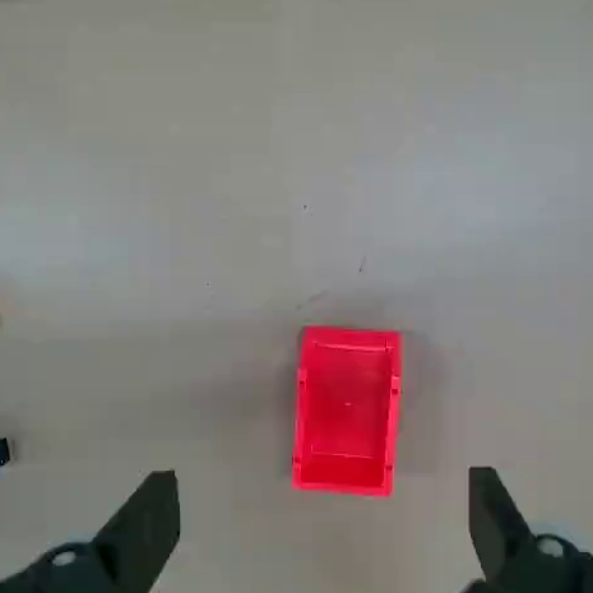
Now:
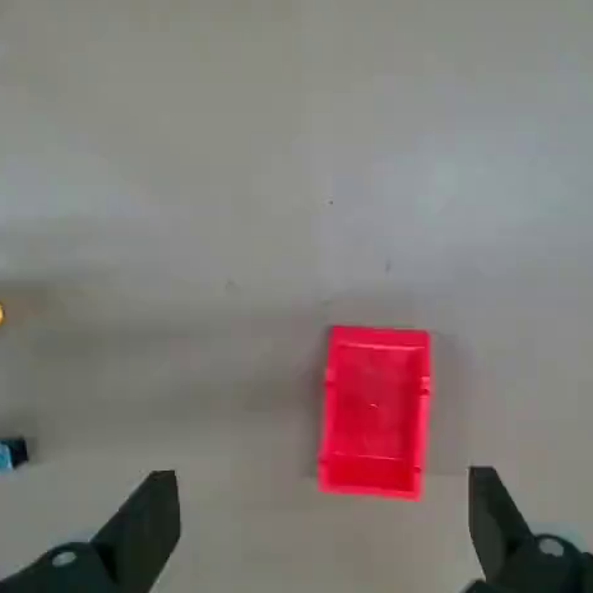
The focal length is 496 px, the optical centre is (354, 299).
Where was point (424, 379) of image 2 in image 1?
[393, 378]
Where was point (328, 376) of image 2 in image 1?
[301, 377]
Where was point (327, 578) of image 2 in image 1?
[304, 575]
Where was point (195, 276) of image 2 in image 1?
[173, 279]
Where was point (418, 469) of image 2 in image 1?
[390, 467]
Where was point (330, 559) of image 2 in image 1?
[308, 556]
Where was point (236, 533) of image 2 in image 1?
[215, 532]
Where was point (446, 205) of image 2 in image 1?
[417, 209]
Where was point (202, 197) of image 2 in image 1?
[178, 201]
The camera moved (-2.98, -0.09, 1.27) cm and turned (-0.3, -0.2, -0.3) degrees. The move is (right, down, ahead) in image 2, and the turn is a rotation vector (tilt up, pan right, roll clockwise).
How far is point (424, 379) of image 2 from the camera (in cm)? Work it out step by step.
Same point in image 1: (393, 378)
Lens distortion: small
With the camera's turn undone = (393, 378) rotated by (0.3, 0.2, 0.3) degrees = (394, 376)
Disparity in x = 394 − 424 = -30 px
Pixels from centre = 394 − 354 = 40 px
Depth = (focal length × move right − pixels from centre × move ahead) / disparity = (496 × (-2.98) − 40 × 1.27) / (-30) = (-1478.08 − 50.8) / (-30) = -1528.88 / (-30) = 51.0 cm
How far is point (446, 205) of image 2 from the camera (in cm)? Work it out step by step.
Same point in image 1: (417, 209)
Lens distortion: small
With the camera's turn undone = (417, 209) rotated by (0.3, 0.2, 0.3) degrees = (419, 207)
Disparity in x = 419 − 446 = -27 px
Pixels from centre = 419 − 354 = 65 px
Depth = (focal length × move right − pixels from centre × move ahead) / disparity = (496 × (-2.98) − 65 × 1.27) / (-27) = (-1478.08 − 82.55) / (-27) = -1560.63 / (-27) = 57.8 cm
